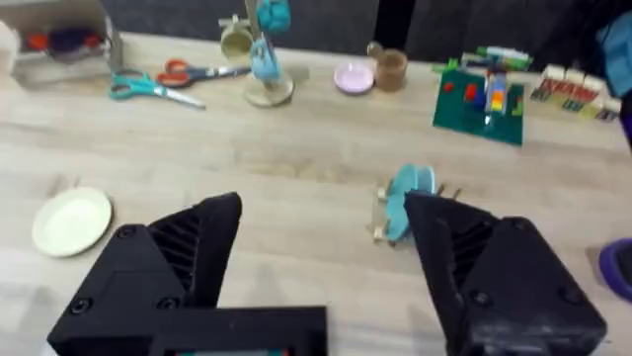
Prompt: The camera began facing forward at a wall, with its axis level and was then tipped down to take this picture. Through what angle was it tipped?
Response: 60 degrees.

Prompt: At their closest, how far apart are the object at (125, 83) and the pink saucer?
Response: 25.7 cm.

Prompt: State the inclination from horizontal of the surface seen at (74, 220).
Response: 2 degrees.

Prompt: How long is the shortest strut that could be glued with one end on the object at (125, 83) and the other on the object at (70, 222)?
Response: 19.3 cm.

